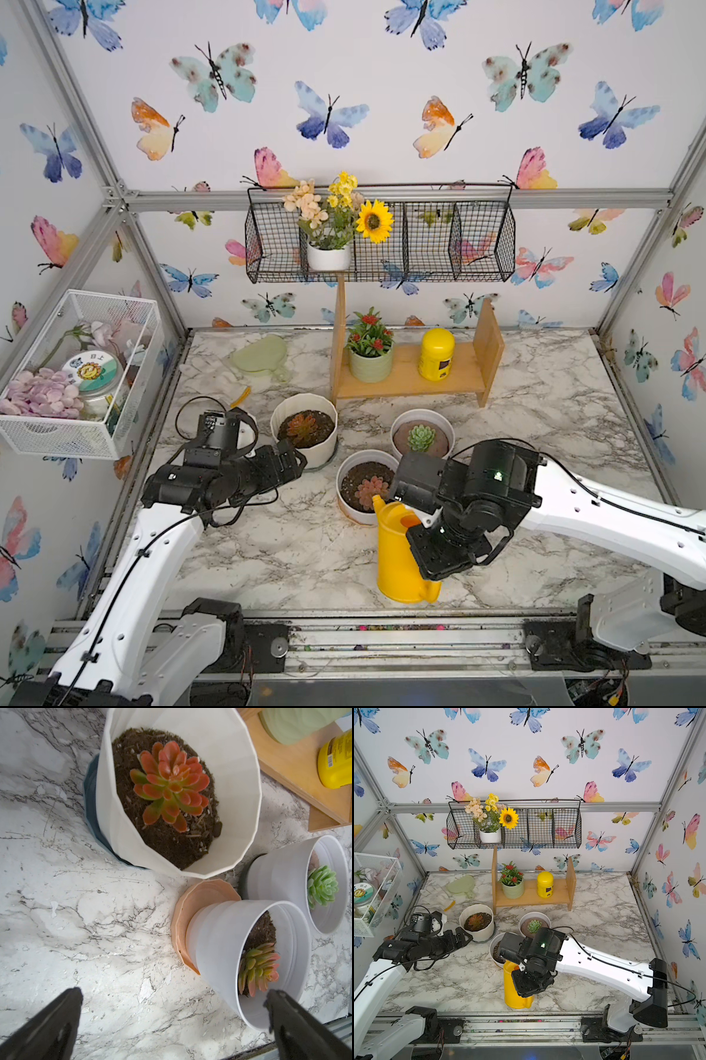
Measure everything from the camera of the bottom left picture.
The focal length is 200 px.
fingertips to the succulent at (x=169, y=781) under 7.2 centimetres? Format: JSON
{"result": false}
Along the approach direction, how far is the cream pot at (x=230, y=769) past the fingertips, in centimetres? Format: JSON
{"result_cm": 16.1}
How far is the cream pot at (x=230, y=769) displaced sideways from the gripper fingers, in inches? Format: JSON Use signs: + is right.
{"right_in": 2.2}
